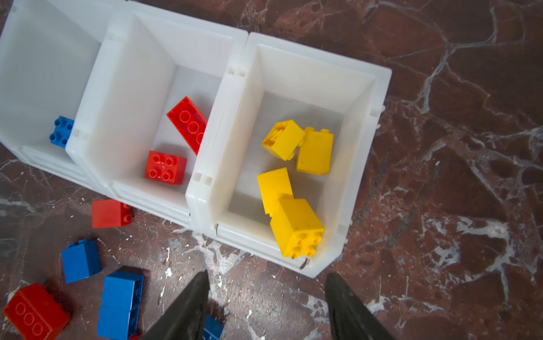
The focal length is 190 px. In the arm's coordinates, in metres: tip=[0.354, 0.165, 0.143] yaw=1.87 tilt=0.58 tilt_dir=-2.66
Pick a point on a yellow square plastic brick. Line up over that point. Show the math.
Yellow square plastic brick: pixel (297, 227)
Spot straight below the gripper: (274, 237)
Offset right in the image ≈ 0.021 m
Offset up in the image ≈ 0.013 m
Image right, in the arm's axes = (cos(yaw), sin(yaw)) = (cos(1.87), sin(1.87)) = (-0.295, 0.956)
Image up, in the arm's axes = (-sin(yaw), cos(yaw)) = (-0.956, -0.295)
Move = offset right × image right + offset up × image up = 0.021 × (-0.295, 0.956) + 0.013 × (-0.956, -0.295) = (-0.019, 0.016) m
Target = tip + move = (0.354, 0.165) + (-0.019, 0.016) = (0.335, 0.181) m
Length of the move = √((-0.019)² + 0.016²) = 0.025 m
Lined up already (within 0.02 m)? 0.025 ≥ 0.02, so no
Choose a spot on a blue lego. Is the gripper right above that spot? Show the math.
Blue lego: pixel (80, 256)
Spot straight below the gripper: (274, 237)
Offset right in the image ≈ -0.239 m
Offset up in the image ≈ -0.031 m
Image right, in the arm's axes = (cos(yaw), sin(yaw)) = (cos(1.87), sin(1.87)) = (-0.295, 0.956)
Image up, in the arm's axes = (-sin(yaw), cos(yaw)) = (-0.956, -0.295)
Move = offset right × image right + offset up × image up = -0.239 × (-0.295, 0.956) + (-0.031) × (-0.956, -0.295) = (0.100, -0.219) m
Target = tip + move = (0.354, 0.165) + (0.100, -0.219) = (0.454, -0.054) m
Length of the move = √(0.100² + (-0.219)²) = 0.241 m
Lined up (within 0.02 m)? 0.241 ≥ 0.02, so no
